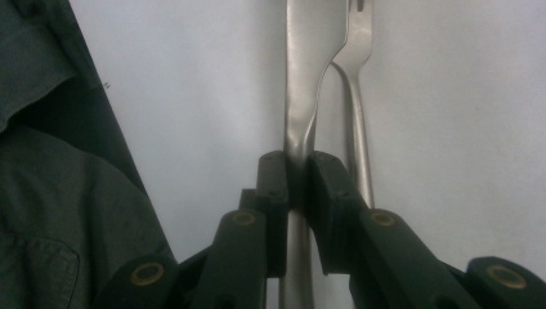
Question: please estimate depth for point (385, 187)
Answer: Around 4.9 inches.

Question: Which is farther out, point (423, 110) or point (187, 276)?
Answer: Point (423, 110).

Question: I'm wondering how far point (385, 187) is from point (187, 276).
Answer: Around 3.7 inches.

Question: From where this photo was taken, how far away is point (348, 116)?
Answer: Around 5.0 inches.

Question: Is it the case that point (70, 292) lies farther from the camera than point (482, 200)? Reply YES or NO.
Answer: YES.

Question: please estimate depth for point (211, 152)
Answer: Around 5.1 inches.

